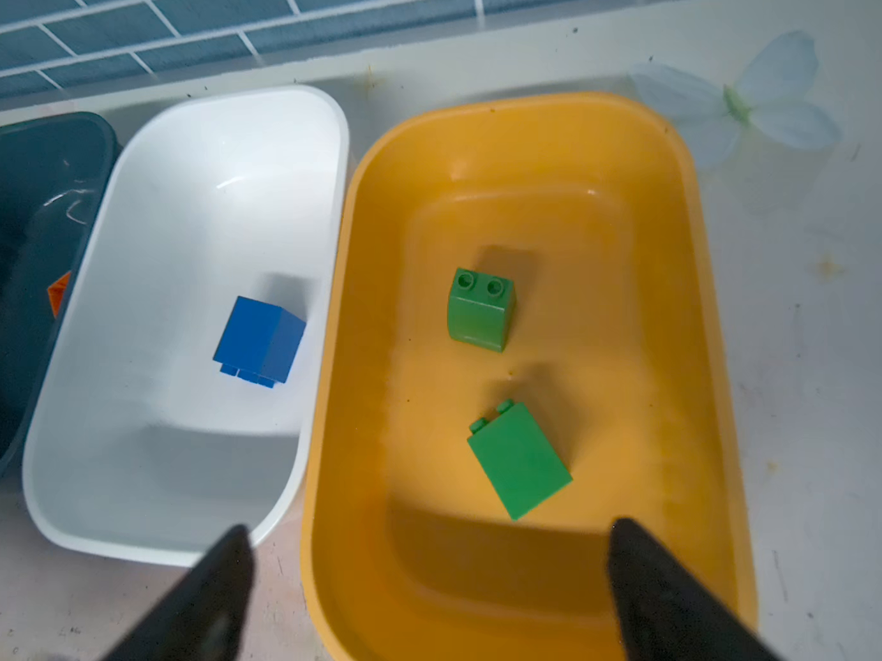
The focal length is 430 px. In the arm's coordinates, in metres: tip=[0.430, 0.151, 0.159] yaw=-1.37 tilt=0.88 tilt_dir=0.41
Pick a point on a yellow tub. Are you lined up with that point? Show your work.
Yellow tub: pixel (532, 162)
Going straight down, the gripper lands at: (490, 508)
Gap right in the image ~ 0.041 m
Gap up in the image ~ 0.174 m
Image right, in the arm's axes = (cos(yaw), sin(yaw)) = (cos(-1.37), sin(-1.37)) = (0.199, -0.980)
Image up, in the arm's axes = (-sin(yaw), cos(yaw)) = (0.980, 0.199)
Move = gap right * image right + gap up * image up = 0.041 * (0.199, -0.980) + 0.174 * (0.980, 0.199) = (0.179, -0.006) m
Goal = tip + move = (0.430, 0.151) + (0.179, -0.006) = (0.609, 0.145) m
Length of the move = sqrt(0.179**2 + (-0.006)**2) = 0.179 m
Lined up (within 0.02 m)? 0.179 >= 0.02, so no
